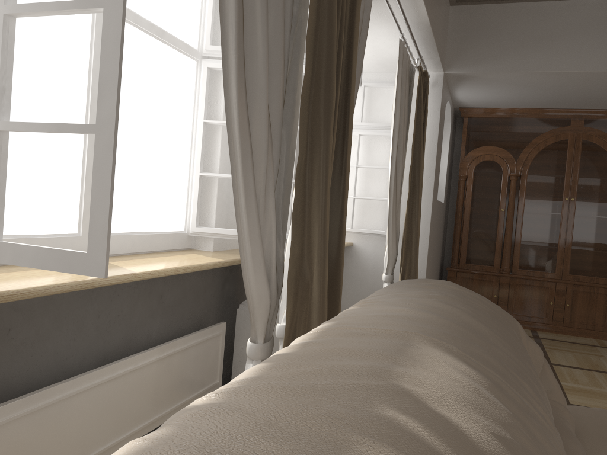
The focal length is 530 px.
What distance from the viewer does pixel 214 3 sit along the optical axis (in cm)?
270

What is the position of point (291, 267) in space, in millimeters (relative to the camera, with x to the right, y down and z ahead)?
(-36, 126, 1652)

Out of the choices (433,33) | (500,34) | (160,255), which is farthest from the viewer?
(500,34)

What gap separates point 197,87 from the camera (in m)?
2.70

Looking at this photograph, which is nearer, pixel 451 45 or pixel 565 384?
pixel 565 384

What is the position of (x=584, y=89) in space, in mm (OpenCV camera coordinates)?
(2443, -1205, 4575)

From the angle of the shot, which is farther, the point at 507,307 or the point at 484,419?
the point at 507,307

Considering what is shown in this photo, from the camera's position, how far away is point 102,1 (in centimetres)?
113

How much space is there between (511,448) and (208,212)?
2.40 m

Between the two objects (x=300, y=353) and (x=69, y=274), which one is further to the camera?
(x=69, y=274)

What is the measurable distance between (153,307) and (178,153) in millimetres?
843

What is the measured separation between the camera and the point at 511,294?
5.55 meters

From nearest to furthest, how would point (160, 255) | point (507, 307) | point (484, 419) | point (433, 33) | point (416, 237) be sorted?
point (484, 419) < point (160, 255) < point (433, 33) < point (416, 237) < point (507, 307)

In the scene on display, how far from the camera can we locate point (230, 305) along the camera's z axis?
9.93 ft

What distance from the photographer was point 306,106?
1.65m

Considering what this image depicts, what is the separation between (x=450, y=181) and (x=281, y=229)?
4.88 meters

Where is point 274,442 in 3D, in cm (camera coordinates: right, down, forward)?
(-2, 15, 38)

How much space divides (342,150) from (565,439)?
1229 millimetres

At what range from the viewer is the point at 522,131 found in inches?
219

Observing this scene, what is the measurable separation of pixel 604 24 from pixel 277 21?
359 centimetres

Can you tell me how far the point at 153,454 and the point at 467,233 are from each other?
569 cm

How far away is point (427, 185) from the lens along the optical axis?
447 centimetres

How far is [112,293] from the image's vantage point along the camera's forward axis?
205 centimetres
